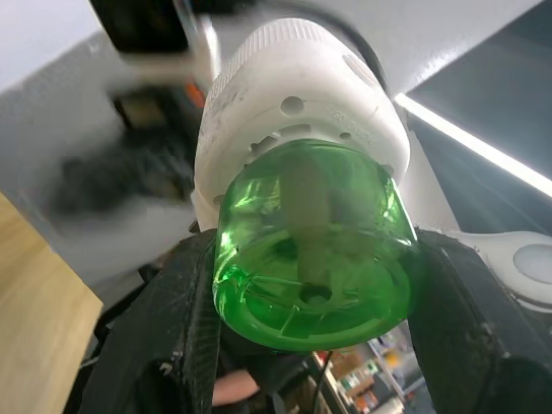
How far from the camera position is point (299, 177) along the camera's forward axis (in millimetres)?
82

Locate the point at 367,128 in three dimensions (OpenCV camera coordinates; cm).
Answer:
(2.2, -1.9, 9.8)

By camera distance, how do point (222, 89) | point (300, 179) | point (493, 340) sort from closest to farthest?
point (493, 340) < point (300, 179) < point (222, 89)

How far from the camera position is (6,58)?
52.4 cm

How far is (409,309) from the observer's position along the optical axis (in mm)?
82

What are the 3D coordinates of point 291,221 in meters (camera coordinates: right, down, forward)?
(0.003, 0.003, 0.074)

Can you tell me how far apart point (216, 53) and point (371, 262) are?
15.7 centimetres

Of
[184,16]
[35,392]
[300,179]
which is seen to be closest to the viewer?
[300,179]

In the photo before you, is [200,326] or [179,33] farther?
[179,33]

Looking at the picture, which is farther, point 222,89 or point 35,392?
point 35,392

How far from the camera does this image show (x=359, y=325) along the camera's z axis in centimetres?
8.4

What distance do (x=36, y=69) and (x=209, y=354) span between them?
0.63 m

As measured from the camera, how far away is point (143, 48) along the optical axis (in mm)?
182

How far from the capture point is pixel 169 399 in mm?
61

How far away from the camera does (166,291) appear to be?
69 mm

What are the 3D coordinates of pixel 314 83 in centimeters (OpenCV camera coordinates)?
(0.9, -2.9, 9.4)

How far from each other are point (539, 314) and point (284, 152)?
25.3 cm

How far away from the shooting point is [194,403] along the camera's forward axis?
0.212ft

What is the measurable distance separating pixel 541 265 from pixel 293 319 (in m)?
0.27

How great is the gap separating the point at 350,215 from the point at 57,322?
17.38 inches

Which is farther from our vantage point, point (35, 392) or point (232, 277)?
point (35, 392)

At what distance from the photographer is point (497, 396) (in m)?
0.06
